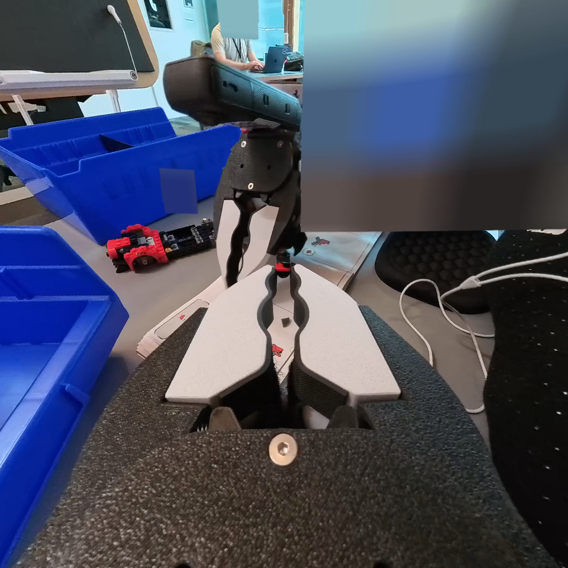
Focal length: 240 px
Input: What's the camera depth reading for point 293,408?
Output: 16.3 cm
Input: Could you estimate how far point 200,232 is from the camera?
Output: 32.9 cm
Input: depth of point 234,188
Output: 22.3 cm
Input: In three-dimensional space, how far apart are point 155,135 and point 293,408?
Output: 56.8 cm
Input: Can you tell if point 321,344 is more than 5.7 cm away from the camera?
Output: yes
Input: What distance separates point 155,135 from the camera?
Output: 48.2 cm
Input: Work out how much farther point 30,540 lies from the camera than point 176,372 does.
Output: 5.2 cm
